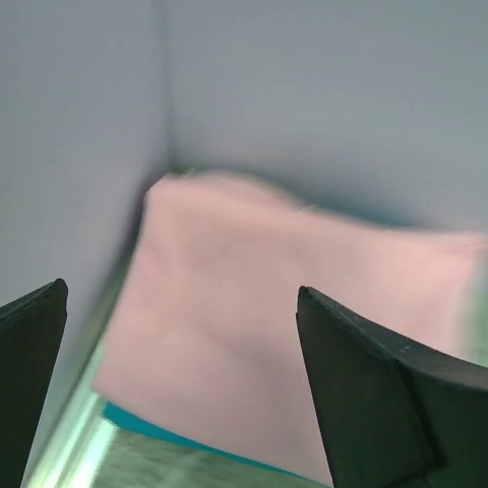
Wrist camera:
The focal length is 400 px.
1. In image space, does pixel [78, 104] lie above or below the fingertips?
Pixel [78, 104] appears above the fingertips in the photo.
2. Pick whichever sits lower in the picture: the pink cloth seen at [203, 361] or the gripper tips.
In the picture, the pink cloth seen at [203, 361] appears lower than the gripper tips.
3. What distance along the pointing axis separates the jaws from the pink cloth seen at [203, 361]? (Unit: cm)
Looks like 4.4 centimeters.
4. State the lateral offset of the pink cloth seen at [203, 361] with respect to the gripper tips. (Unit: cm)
1.1 centimeters to the right.
